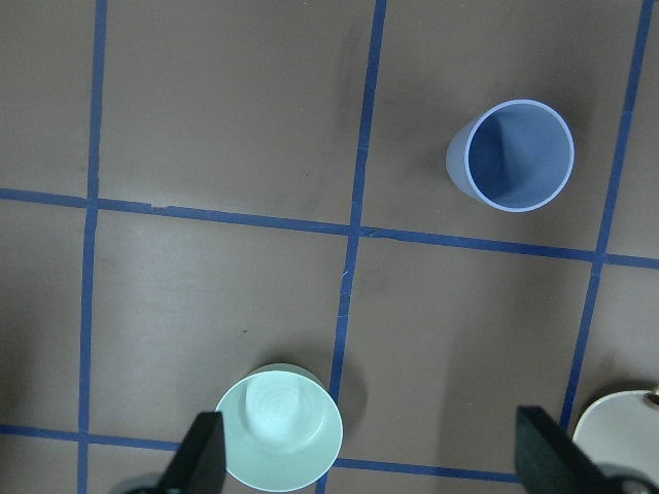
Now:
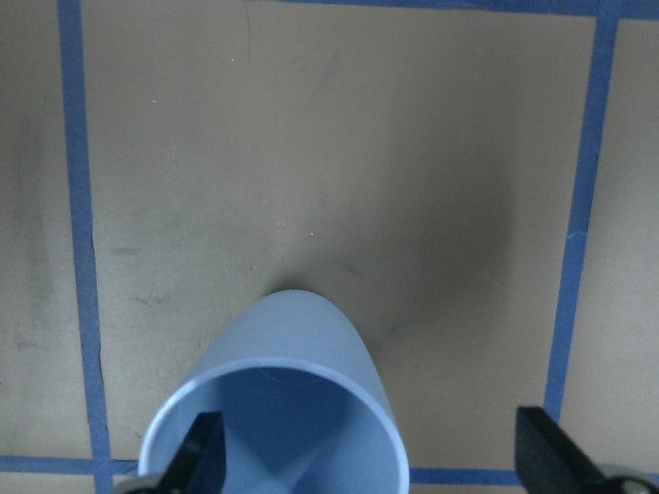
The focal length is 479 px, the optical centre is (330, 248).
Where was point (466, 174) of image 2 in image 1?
[573, 74]
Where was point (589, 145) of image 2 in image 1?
[636, 63]
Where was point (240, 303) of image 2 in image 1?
[447, 136]
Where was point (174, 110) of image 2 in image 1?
[428, 28]
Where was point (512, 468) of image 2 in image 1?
[584, 248]
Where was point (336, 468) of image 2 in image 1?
[516, 196]
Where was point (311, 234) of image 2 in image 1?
[490, 100]
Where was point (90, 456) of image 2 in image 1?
[348, 223]
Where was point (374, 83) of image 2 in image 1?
[530, 23]
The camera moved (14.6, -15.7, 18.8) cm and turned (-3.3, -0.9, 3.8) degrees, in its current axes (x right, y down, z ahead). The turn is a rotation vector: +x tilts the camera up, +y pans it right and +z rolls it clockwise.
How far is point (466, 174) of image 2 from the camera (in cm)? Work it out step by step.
Match in image 1: (573, 74)
Lens distortion: small
Without the rotation = (573, 74) rotated by (3.3, 0.9, -3.8) degrees = (575, 24)
Disparity in y = 24 - 174 = -150 px
Pixels from centre = 24 - 248 = -224 px
Depth = (focal length * move down - pixels from centre * move ahead) / disparity = (479 * (-15.7) - (-224) * 18.8) / (-150) = (-7520.3 - (-4211.2)) / (-150) = -3309.1 / (-150) = 22.1 cm
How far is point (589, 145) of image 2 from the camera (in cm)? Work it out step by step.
Match in image 1: (636, 63)
Lens distortion: small
Without the rotation = (636, 63) rotated by (3.3, 0.9, -3.8) degrees = (640, 7)
Disparity in y = 7 - 145 = -138 px
Pixels from centre = 7 - 248 = -241 px
Depth = (focal length * move down - pixels from centre * move ahead) / disparity = (479 * (-15.7) - (-241) * 18.8) / (-138) = (-7520.3 - (-4530.8)) / (-138) = -2989.5 / (-138) = 21.7 cm
